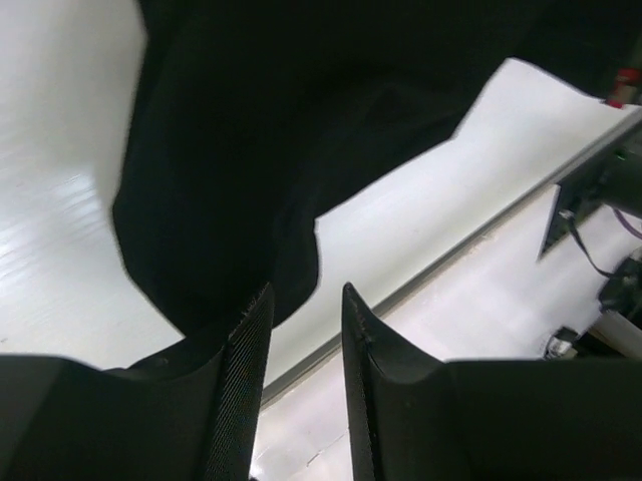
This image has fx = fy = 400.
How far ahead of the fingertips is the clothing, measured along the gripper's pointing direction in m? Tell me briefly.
Something like 0.069 meters.

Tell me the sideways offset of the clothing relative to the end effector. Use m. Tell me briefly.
For the clothing: 0.014 meters left.

